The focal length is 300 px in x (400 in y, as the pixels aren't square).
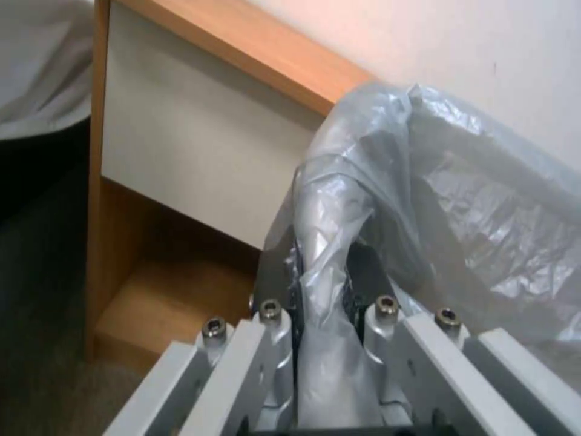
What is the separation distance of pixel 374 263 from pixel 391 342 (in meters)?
0.03

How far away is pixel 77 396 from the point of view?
1.519 feet

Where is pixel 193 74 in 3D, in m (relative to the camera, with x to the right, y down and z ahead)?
(-0.097, -0.110, 0.292)

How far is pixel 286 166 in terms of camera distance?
1.068 ft

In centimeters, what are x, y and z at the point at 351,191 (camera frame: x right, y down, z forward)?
(2.9, -1.1, 13.9)

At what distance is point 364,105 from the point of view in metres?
0.15

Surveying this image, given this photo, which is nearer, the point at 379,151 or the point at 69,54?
the point at 379,151

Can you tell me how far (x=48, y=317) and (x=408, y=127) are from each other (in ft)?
2.04

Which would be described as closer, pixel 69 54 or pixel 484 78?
pixel 69 54

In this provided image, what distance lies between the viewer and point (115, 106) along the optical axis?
30.9cm

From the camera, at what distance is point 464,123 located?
6.69 inches

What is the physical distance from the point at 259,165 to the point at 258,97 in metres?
0.06

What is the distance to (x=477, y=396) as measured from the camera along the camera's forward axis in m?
0.07

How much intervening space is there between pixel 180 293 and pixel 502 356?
550 mm

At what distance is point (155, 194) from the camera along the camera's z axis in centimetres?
34.8

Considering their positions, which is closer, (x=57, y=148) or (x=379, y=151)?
(x=379, y=151)

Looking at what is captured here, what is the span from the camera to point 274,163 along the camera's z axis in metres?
0.33

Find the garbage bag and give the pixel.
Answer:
(448, 194)
